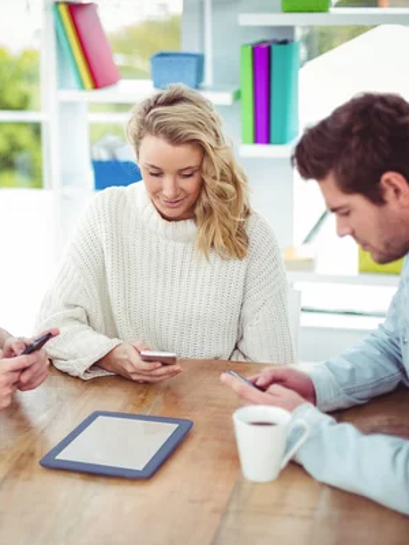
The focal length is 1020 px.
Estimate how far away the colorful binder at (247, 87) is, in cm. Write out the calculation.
Edges: (247, 43), (247, 144)
Real size ≈ 34.7 cm
Size in the image = 144 - 43 = 101 px
Distance = focal length * real size / size in the image = 1020 * 34.7 / 101 = 350.4 cm
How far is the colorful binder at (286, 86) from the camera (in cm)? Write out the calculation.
Edges: (284, 41), (284, 144)
Real size ≈ 35.5 cm
Size in the image = 144 - 41 = 103 px
Distance = focal length * real size / size in the image = 1020 * 35.5 / 103 = 351.6 cm
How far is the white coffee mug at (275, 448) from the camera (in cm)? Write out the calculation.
Edges: (233, 432), (309, 432)
Real size ≈ 11.5 cm
Size in the image = 309 - 233 = 76 px
Distance = focal length * real size / size in the image = 1020 * 11.5 / 76 = 154.3 cm
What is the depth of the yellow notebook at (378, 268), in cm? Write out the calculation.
Edges: (357, 259), (401, 271)
Real size ≈ 15.9 cm
Size in the image = sqrt((401 - 357)^2 + (271 - 259)^2) = 46 px
Distance = focal length * real size / size in the image = 1020 * 15.9 / 46 = 352.6 cm
